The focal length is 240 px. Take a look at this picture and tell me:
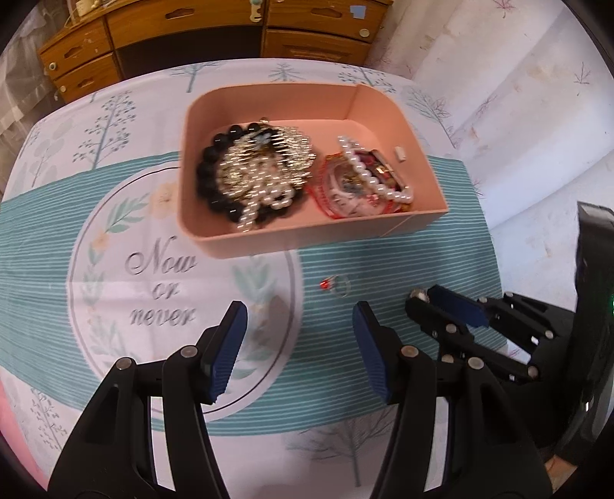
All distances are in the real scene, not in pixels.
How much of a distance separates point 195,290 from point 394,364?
13.2 cm

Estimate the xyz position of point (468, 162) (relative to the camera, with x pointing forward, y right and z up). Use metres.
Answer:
(0.345, 0.316, 0.148)

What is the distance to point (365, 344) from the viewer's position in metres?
0.095

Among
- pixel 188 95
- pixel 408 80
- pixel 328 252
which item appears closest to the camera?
pixel 328 252

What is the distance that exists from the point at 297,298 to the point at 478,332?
0.188 m

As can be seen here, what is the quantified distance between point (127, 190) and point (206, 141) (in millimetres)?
82

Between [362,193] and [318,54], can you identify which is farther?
[318,54]

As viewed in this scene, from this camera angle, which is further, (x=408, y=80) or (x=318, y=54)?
(x=318, y=54)

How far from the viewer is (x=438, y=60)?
0.321 m

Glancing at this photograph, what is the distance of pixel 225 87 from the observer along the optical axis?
0.495ft

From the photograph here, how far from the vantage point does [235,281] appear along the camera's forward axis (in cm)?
15.6

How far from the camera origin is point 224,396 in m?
0.130

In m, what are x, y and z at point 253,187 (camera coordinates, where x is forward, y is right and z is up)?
(0.158, -0.033, 0.037)

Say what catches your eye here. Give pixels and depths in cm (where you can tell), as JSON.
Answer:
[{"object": "white wall", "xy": [517, 96]}, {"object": "brooch", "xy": [418, 295]}, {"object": "red stone", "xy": [338, 286], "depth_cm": 16.6}, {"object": "pink box", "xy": [307, 238], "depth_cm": 14.9}]

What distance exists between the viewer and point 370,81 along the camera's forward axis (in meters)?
0.255

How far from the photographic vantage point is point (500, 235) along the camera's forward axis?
0.916 ft

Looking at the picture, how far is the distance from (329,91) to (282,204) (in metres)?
0.116

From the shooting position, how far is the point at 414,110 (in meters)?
0.253
